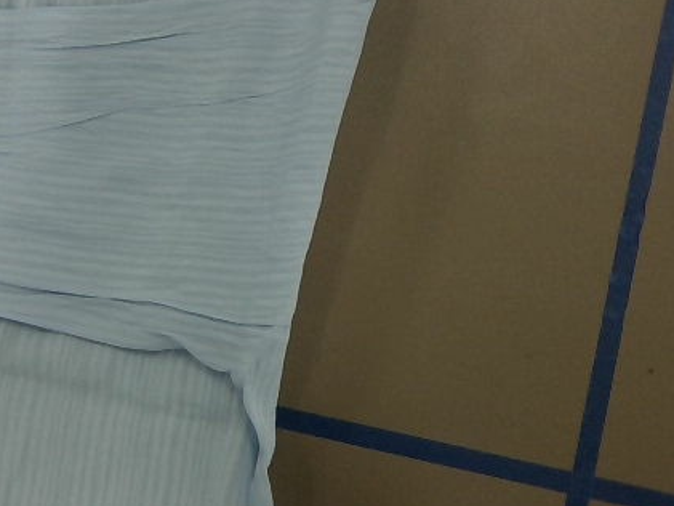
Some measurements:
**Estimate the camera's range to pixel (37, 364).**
33.6 cm

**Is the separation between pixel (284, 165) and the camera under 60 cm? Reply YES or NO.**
YES

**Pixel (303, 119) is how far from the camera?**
33.2 cm

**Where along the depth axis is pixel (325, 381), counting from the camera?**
34.1 cm

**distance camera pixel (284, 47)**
34.0 cm

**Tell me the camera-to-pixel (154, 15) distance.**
34.3 cm

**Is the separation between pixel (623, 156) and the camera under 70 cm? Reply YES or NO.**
YES

